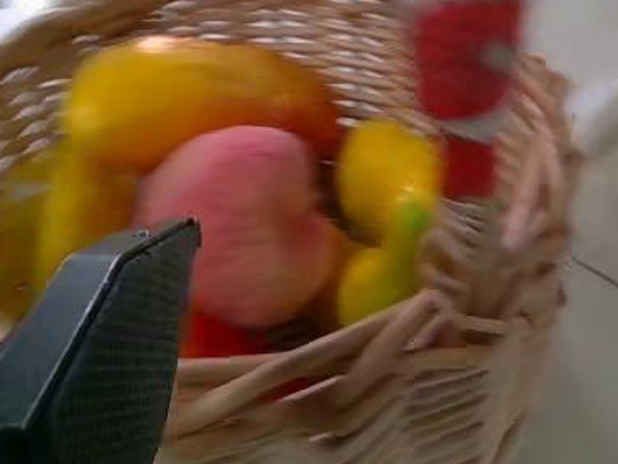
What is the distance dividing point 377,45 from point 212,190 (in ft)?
0.327

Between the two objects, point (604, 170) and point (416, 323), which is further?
point (604, 170)

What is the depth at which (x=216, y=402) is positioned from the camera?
111 millimetres

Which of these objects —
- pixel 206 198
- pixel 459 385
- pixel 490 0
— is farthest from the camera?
pixel 206 198

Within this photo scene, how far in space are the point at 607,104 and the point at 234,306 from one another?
0.899ft

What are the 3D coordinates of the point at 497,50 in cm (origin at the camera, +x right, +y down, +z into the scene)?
(2.8, -2.7, 9.4)

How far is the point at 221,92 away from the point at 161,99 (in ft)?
0.063

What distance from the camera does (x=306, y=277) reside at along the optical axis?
20.4 cm

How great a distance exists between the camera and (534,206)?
0.142m

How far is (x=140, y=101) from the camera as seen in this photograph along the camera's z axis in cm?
20.6

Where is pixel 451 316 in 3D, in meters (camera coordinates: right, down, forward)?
(0.026, 0.016, 0.120)

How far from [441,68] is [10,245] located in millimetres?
163

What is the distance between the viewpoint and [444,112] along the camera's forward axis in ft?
0.327

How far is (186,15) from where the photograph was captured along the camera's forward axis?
0.834 feet

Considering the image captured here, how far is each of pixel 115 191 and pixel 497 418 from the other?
136 mm

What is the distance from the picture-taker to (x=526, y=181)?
5.97 inches

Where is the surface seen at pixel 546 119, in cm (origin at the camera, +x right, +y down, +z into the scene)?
(6.5, -3.1, 17.1)

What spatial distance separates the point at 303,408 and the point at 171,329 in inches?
1.38

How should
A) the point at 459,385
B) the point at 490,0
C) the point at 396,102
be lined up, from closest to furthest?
1. the point at 490,0
2. the point at 459,385
3. the point at 396,102

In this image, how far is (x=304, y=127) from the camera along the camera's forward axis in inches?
9.51

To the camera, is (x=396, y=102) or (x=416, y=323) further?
(x=396, y=102)

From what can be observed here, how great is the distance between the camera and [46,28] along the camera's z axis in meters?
0.232

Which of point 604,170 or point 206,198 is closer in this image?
point 206,198
